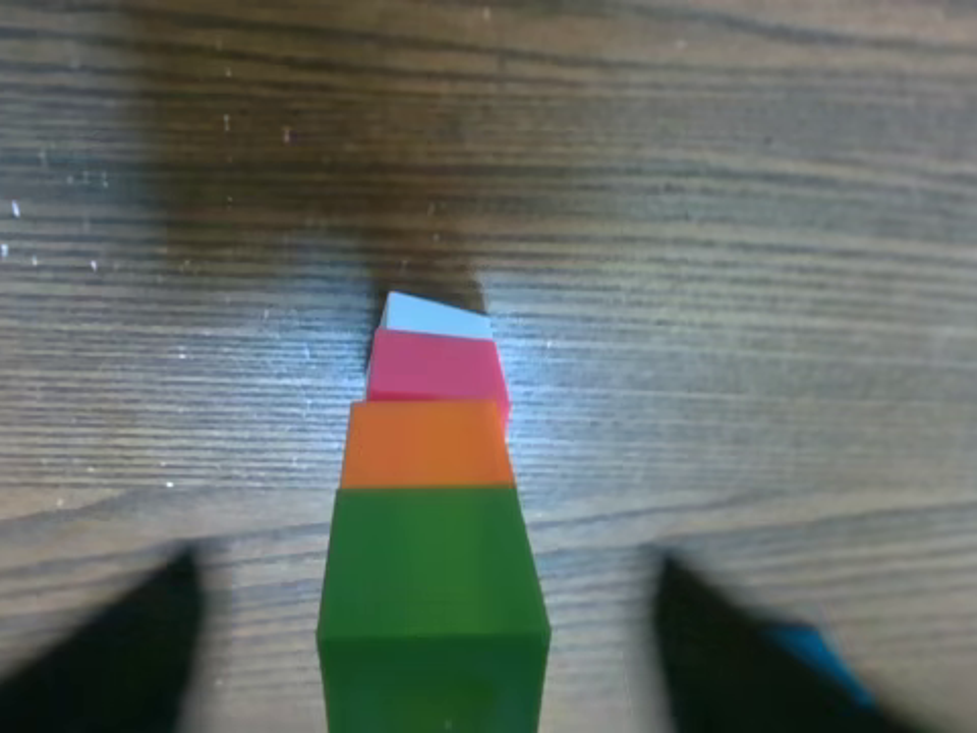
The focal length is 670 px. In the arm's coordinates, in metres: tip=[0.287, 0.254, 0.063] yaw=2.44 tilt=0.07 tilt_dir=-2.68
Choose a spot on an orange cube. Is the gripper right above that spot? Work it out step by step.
Orange cube: at (426, 442)
Going straight down, the gripper lands at: (426, 578)
Offset right in the picture ≈ 0.000 m
Offset up in the picture ≈ 0.016 m
Picture right, in the arm's axes = (cos(yaw), sin(yaw)) = (cos(2.44), sin(2.44)) = (-0.764, 0.645)
Picture up, in the arm's axes = (-sin(yaw), cos(yaw)) = (-0.645, -0.764)
Move = offset right · picture right + offset up · picture up = 0.000 · (-0.764, 0.645) + 0.016 · (-0.645, -0.764) = (-0.010, -0.012) m
New position = tip + move = (0.287, 0.254) + (-0.010, -0.012) = (0.277, 0.242) m
Distance to move = √((-0.010)² + (-0.012)²) = 0.016 m
Lined up (within 0.02 m)? 0.016 < 0.02, so yes
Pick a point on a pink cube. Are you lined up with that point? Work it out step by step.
Pink cube: at (436, 367)
Going straight down, the gripper lands at: (426, 578)
Offset right in the picture ≈ 0.002 m
Offset up in the picture ≈ 0.016 m
Picture right, in the arm's axes = (cos(yaw), sin(yaw)) = (cos(2.44), sin(2.44)) = (-0.764, 0.645)
Picture up, in the arm's axes = (-sin(yaw), cos(yaw)) = (-0.645, -0.764)
Move = offset right · picture right + offset up · picture up = 0.002 · (-0.764, 0.645) + 0.016 · (-0.645, -0.764) = (-0.012, -0.011) m
New position = tip + move = (0.287, 0.254) + (-0.012, -0.011) = (0.275, 0.243) m
Distance to move = √((-0.012)² + (-0.011)²) = 0.016 m
Lined up (within 0.02 m)? 0.016 < 0.02, so yes
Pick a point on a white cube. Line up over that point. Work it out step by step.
White cube: at (436, 316)
Going straight down, the gripper lands at: (426, 578)
Offset right in the picture ≈ 0.003 m
Offset up in the picture ≈ 0.014 m
Picture right, in the arm's axes = (cos(yaw), sin(yaw)) = (cos(2.44), sin(2.44)) = (-0.764, 0.645)
Picture up, in the arm's axes = (-sin(yaw), cos(yaw)) = (-0.645, -0.764)
Move = offset right · picture right + offset up · picture up = 0.003 · (-0.764, 0.645) + 0.014 · (-0.645, -0.764) = (-0.011, -0.009) m
New position = tip + move = (0.287, 0.254) + (-0.011, -0.009) = (0.276, 0.245) m
Distance to move = √((-0.011)² + (-0.009)²) = 0.014 m
Lined up already (within 0.02 m)? 0.014 < 0.02, so yes
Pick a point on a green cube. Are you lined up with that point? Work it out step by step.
Green cube: at (432, 591)
Going straight down, the gripper lands at: (426, 578)
Offset right in the picture ≈ 0.000 m
Offset up in the picture ≈ 0.013 m
Picture right, in the arm's axes = (cos(yaw), sin(yaw)) = (cos(2.44), sin(2.44)) = (-0.764, 0.645)
Picture up, in the arm's axes = (-sin(yaw), cos(yaw)) = (-0.645, -0.764)
Move = offset right · picture right + offset up · picture up = 0.000 · (-0.764, 0.645) + 0.013 · (-0.645, -0.764) = (-0.008, -0.010) m
New position = tip + move = (0.287, 0.254) + (-0.008, -0.010) = (0.279, 0.244) m
Distance to move = √((-0.008)² + (-0.010)²) = 0.013 m
Lined up (within 0.02 m)? 0.013 < 0.02, so yes
